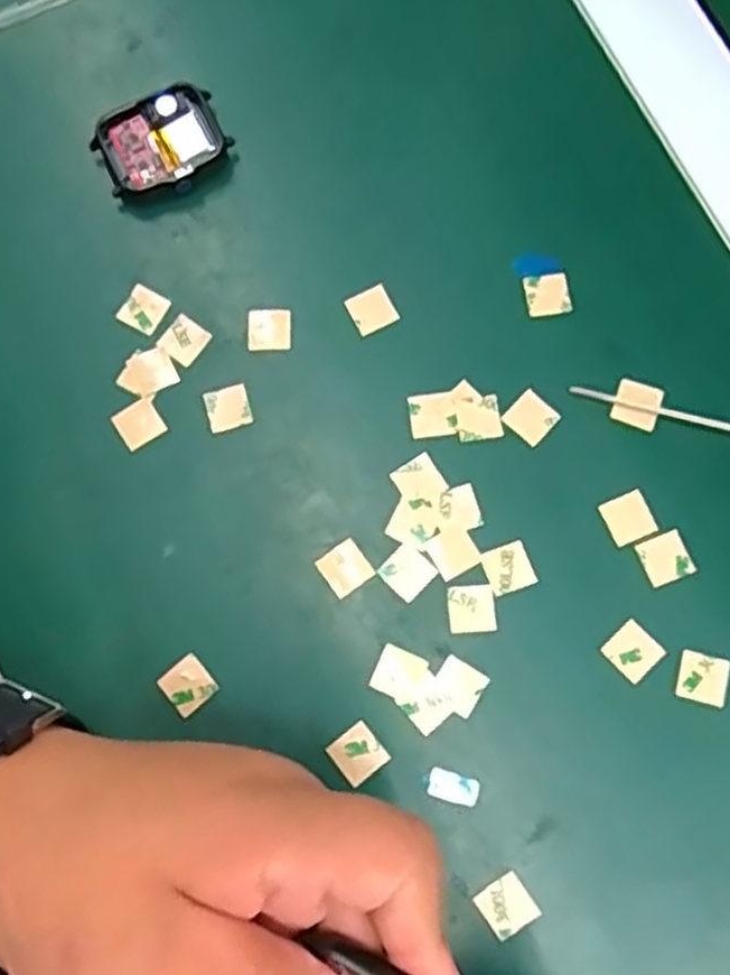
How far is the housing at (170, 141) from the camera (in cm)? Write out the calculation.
Edges: (90, 151), (208, 92)
Real size: about 5.0 cm
Size in pixels = sqrt((208 - 90)^2 + (151 - 92)^2) = 132 px
Focal length: about 880 px
Distance from the camera = focal length * real size / size in pixels = 880 * 5.0 / 132 = 33.3 cm
